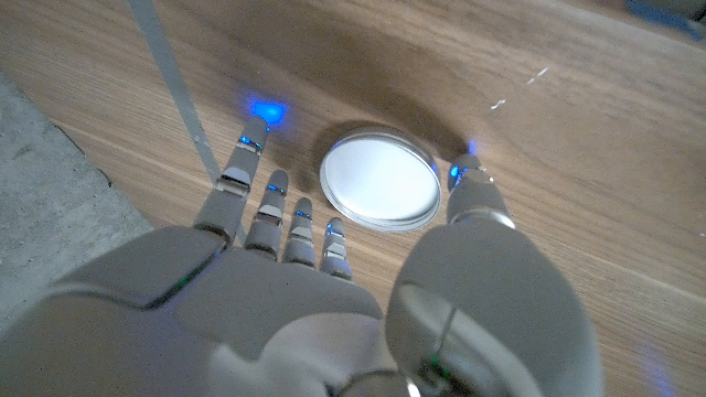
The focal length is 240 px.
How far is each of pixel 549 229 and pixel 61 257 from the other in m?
0.576

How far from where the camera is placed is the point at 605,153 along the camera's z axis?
0.113 m

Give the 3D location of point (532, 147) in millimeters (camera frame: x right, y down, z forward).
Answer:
(92, -26, 122)

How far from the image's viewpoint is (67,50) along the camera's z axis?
18.0 centimetres

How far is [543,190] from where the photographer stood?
0.138 m

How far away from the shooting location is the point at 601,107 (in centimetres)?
10.0

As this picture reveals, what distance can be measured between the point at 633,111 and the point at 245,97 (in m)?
0.194

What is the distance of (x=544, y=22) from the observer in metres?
0.088

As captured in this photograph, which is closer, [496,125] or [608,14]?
[608,14]

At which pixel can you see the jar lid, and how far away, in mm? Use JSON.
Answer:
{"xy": [380, 180], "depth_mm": 162}

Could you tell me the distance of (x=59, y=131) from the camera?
0.290 meters

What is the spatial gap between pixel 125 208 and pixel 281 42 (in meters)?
0.444

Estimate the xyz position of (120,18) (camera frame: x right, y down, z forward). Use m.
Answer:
(-0.135, -0.102, 0.145)

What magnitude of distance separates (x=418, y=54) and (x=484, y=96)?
0.035 metres

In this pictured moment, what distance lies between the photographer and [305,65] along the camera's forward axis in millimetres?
130

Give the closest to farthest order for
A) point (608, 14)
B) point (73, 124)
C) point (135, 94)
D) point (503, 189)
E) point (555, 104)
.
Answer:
point (608, 14)
point (555, 104)
point (503, 189)
point (135, 94)
point (73, 124)

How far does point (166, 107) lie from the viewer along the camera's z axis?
7.59 inches

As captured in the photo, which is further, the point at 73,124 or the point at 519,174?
the point at 73,124
